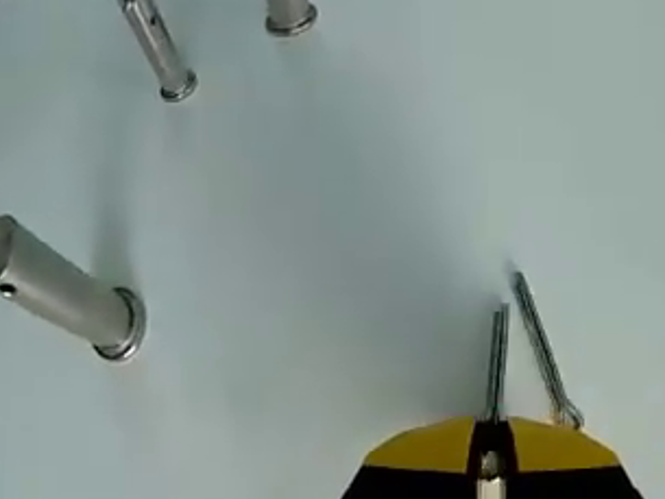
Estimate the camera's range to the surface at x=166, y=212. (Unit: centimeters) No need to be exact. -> About 17 centimeters from the camera.
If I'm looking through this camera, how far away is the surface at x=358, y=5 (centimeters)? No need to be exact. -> I'd say 21 centimeters.
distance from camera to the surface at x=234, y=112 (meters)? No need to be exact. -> The depth is 0.19 meters.
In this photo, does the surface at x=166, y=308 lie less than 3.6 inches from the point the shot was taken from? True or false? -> False
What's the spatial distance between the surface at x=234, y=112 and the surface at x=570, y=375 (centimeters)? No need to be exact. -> Roughly 16 centimeters.
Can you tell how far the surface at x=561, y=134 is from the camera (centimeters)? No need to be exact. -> I'd estimate 15 centimeters.
